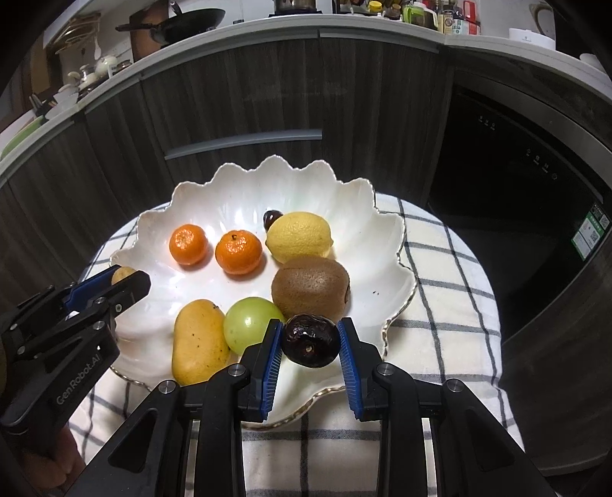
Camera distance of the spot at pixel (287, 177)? 0.276 m
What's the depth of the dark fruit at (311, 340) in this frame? 0.106 m
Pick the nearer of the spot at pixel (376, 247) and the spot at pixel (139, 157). the spot at pixel (376, 247)
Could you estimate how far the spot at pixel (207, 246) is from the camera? 0.247 m
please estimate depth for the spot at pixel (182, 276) 0.242 m
